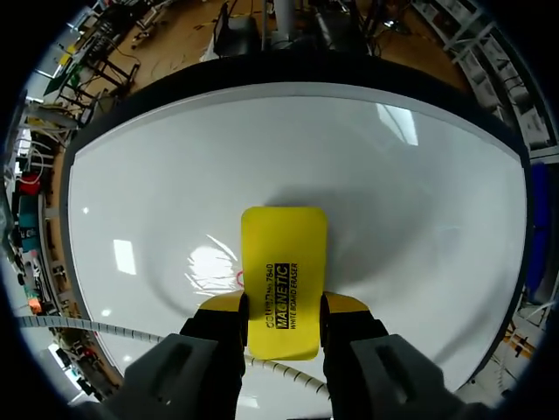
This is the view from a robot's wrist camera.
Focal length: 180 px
Query: Please tell me the depth of the whiteboard at (418, 201) as seen from the camera. (in cm) No need to be exact. Answer in JSON.
Result: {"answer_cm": 12}
Query: From where this photo was taken, how far away is the eraser at (282, 280) (cm)? No need to be exact. Answer in JSON.
Result: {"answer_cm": 9}
Query: Please estimate how far the whiteboard at (418, 201) lies from the small red trace at (238, 277). (in cm) No need to be exact. Answer in JSON.
Result: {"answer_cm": 16}
Query: Is pixel (222, 111) less than 7 centimeters from the camera? Answer in JSON.
Result: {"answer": false}
Query: the depth at pixel (272, 229) (cm)? No need to be exact. Answer in JSON.
Result: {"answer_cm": 10}
Query: From where this photo was taken, how far away is the small red trace at (238, 277) (cm)? No need to be exact. Answer in JSON.
Result: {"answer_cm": 14}
